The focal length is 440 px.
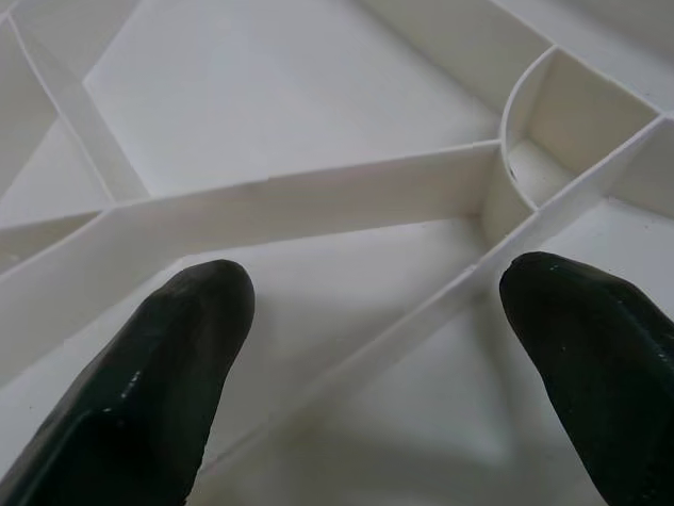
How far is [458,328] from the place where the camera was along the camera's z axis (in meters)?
0.108

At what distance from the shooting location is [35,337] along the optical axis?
0.120m

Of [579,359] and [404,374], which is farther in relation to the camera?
[404,374]

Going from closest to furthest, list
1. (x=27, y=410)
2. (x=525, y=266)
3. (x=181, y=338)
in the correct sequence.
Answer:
(x=181, y=338) < (x=525, y=266) < (x=27, y=410)

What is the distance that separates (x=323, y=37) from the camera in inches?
6.22

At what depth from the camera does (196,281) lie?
0.260 ft

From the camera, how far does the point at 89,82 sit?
0.587 ft

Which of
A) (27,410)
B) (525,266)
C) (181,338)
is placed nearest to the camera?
(181,338)

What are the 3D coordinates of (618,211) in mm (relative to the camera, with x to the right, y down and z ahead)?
(75, -11, 114)

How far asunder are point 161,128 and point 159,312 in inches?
4.37

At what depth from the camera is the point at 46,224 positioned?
0.113 meters

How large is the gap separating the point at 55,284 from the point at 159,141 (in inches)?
2.55

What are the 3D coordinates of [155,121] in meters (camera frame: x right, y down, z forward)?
(-0.067, -0.049, 0.160)

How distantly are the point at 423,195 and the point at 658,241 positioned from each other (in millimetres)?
61

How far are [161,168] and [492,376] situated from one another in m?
0.124

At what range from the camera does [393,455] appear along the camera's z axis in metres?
0.099

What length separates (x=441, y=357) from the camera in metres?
0.106

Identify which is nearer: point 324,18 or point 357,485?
point 357,485

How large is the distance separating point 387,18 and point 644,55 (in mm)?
81

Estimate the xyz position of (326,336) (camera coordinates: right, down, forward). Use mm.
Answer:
(-3, 22, 112)

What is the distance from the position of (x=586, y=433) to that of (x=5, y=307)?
13.3cm

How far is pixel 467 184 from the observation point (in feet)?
0.355

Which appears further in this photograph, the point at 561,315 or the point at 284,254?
the point at 284,254
